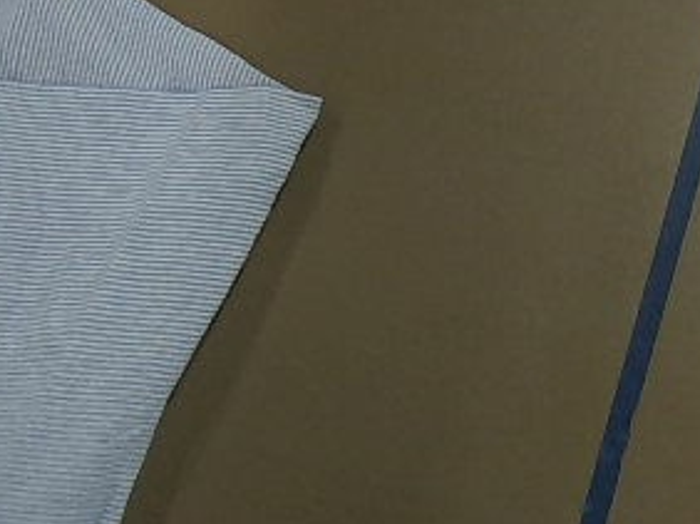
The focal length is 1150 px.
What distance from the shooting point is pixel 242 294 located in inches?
18.93

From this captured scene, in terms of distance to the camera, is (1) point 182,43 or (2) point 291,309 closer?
(2) point 291,309

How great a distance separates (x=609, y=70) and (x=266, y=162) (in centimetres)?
15.3

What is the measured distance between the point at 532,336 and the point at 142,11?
0.225 metres

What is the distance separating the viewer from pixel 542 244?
1.549 ft

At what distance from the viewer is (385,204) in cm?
48.4

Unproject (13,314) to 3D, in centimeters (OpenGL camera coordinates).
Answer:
(-13.7, -2.1, -48.4)

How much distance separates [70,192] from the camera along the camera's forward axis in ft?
1.630

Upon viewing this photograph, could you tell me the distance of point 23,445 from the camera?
46.2cm

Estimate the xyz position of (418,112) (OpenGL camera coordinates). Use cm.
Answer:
(2.9, 6.4, -49.3)

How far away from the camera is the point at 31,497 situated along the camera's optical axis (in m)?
0.455

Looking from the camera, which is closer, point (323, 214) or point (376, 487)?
point (376, 487)

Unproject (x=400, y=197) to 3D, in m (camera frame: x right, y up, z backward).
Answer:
(0.022, 0.027, -0.484)

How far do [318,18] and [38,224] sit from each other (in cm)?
14.9

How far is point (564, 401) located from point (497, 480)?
4.1 centimetres

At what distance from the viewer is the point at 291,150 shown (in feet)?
1.605

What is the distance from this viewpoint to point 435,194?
0.483 meters

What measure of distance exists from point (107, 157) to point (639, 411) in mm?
246

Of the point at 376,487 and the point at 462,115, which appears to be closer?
the point at 376,487

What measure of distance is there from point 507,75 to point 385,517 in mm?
193

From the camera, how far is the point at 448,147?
0.487 metres
